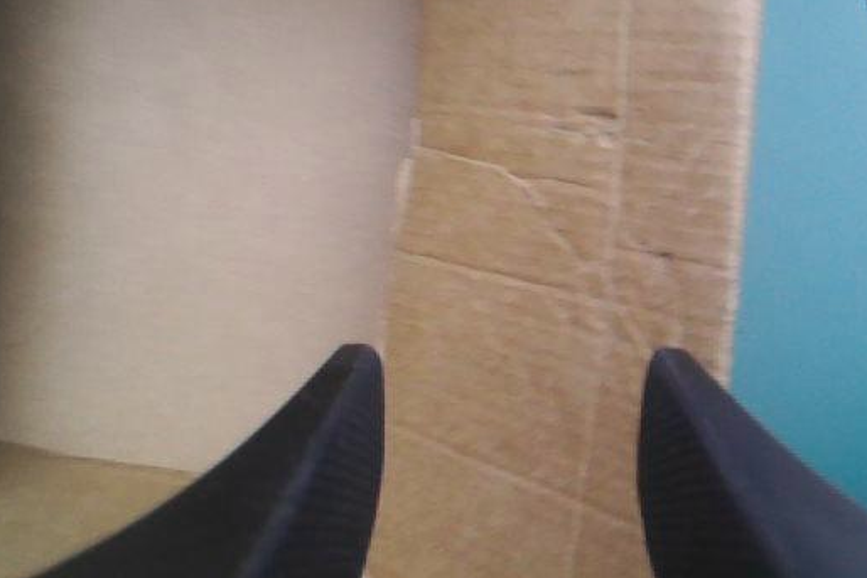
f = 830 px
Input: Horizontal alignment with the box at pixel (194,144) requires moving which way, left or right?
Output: left
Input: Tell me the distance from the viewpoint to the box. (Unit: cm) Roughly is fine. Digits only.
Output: 28
